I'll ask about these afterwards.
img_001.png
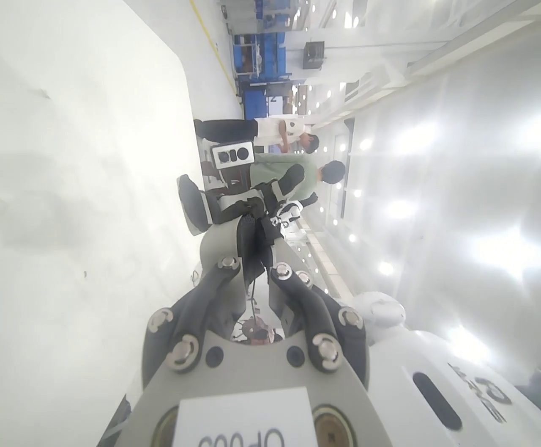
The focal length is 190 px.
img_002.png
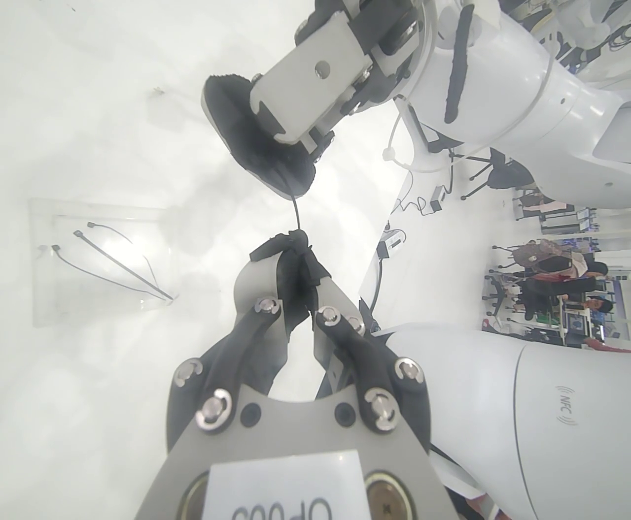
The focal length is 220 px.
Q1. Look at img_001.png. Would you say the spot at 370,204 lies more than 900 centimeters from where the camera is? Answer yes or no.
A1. No.

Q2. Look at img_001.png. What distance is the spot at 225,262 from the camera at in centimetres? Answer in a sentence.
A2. The camera sees the spot at 225,262 at a depth of 9.5 centimeters.

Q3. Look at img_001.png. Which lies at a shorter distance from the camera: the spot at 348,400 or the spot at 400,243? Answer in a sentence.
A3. Of the spot at 348,400 and the spot at 400,243, nearest the camera position is the spot at 348,400.

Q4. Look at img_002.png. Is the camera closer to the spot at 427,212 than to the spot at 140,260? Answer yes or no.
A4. No.

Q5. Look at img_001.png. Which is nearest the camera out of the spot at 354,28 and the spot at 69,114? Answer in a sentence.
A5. Checking the spot at 354,28 against the spot at 69,114, the one with less depth is the spot at 69,114.

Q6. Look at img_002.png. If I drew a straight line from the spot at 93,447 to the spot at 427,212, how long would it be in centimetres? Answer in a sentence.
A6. The actual distance between the spot at 93,447 and the spot at 427,212 is close to 261.6 centimeters.

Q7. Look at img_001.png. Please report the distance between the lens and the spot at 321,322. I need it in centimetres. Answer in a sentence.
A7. The z-distance from the camera to the spot at 321,322 is 6.7 centimeters.

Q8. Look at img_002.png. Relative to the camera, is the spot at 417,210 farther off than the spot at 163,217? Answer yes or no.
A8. Yes.

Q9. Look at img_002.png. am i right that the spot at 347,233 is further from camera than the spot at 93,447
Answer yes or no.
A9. Yes.

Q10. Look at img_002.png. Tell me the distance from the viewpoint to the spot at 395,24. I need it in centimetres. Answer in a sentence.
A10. The distance from the camera to the spot at 395,24 is 8.6 centimeters.

